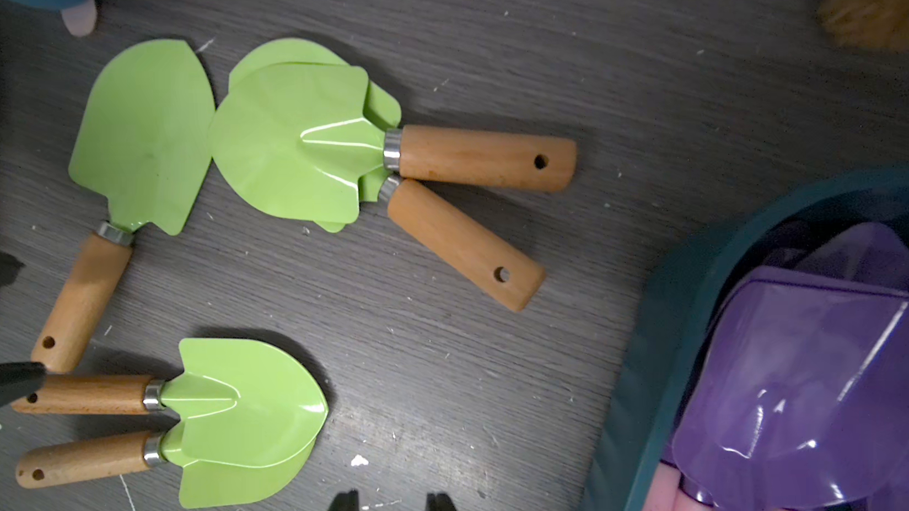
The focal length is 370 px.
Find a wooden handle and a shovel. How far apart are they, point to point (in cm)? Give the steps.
Wooden handle: pixel (504, 272), depth ~ 16.3 cm
Shovel: pixel (140, 152), depth ~ 21.8 cm
Offset in the image plane ~ 21.0 cm
Depth offset = 21.8 - 16.3 = 5.5 cm
Distance = sqrt(offset in the image plane**2 + depth offset**2) = sqrt(21.0**2 + 5.5**2) = 21.7 cm
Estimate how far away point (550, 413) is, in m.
0.198
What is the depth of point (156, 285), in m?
0.235
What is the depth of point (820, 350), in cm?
13.3
